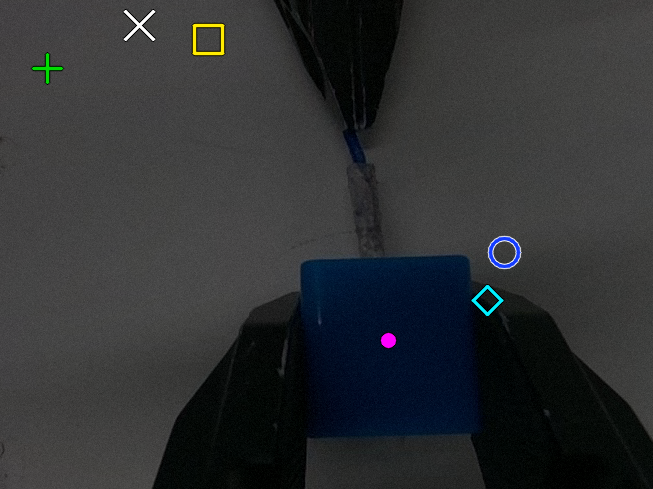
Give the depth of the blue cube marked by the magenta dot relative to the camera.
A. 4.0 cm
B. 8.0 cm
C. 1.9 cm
B.

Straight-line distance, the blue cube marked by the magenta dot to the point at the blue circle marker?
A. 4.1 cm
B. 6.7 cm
A.

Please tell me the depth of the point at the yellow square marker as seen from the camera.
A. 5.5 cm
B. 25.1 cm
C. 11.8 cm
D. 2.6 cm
C.

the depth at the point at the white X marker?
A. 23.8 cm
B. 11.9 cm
B.

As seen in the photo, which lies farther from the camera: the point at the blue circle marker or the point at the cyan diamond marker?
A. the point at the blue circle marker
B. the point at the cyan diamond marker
A.

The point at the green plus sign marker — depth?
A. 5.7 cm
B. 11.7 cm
B.

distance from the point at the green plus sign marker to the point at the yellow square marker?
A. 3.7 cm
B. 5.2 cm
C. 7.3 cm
A.

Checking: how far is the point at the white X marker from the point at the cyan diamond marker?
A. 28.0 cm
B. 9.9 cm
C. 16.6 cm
B.

